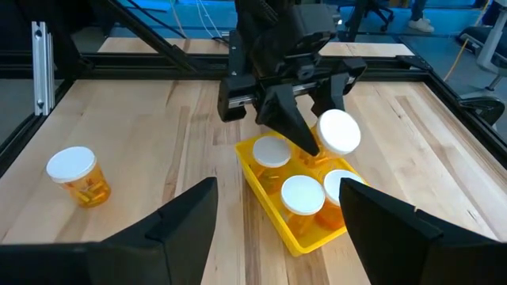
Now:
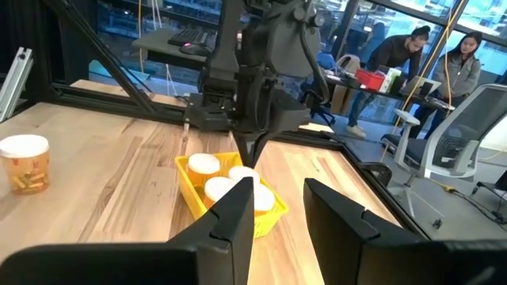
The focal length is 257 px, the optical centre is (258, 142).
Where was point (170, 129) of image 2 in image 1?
[216, 89]
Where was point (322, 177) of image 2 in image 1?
[407, 126]
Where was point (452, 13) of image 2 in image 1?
out of view
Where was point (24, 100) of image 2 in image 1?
[61, 81]
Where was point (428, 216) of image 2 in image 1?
out of view
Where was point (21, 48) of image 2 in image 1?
[34, 23]
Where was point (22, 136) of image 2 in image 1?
[67, 151]
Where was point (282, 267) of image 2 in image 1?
hidden
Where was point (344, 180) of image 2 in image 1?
[435, 127]
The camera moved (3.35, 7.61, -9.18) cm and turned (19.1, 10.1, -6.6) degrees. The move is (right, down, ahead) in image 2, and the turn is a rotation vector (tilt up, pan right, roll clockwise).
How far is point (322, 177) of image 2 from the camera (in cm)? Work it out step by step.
Match in image 1: (407, 126)
Lens distortion: small
Corrected for the turn = (407, 126) rotated by (-19.1, -10.1, 6.6) degrees = (352, 226)
Parallax in y = 226 − 177 = 49 px
Pixels from centre = 226 − 142 = 84 px
Depth = (focal length × move down − pixels from centre × move ahead) / parallax = (257 × 7.61 − 84 × (-9.18)) / 49 = (1955.77 − (-771.12)) / 49 = 2726.89 / 49 = 55.7 cm
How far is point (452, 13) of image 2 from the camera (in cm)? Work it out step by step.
Match in image 1: out of view, so can't triangulate
Depth ≈ 322.5 cm
